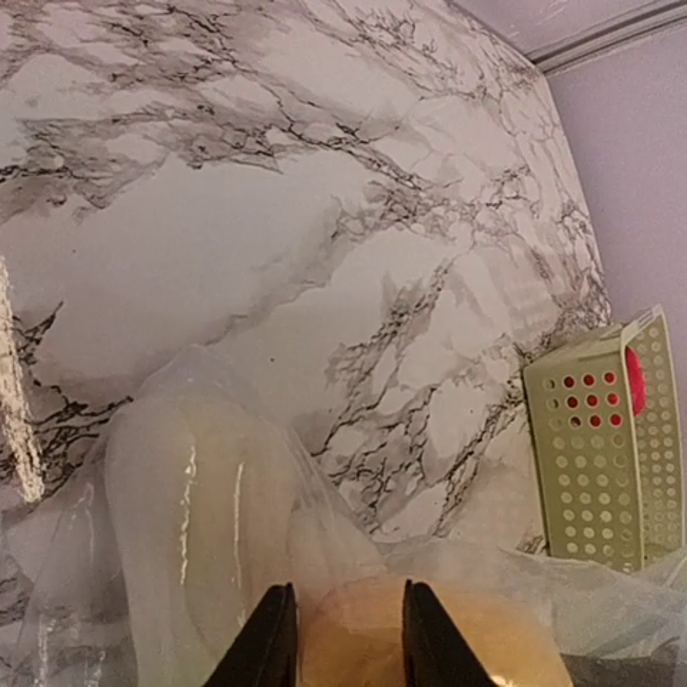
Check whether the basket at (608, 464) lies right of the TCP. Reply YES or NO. YES
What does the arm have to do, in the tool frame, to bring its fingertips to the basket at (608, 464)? 18.3 centimeters to the right, 10.6 centimeters down, 17.9 centimeters forward
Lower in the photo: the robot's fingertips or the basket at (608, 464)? the robot's fingertips
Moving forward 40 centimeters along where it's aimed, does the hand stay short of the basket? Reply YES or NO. NO
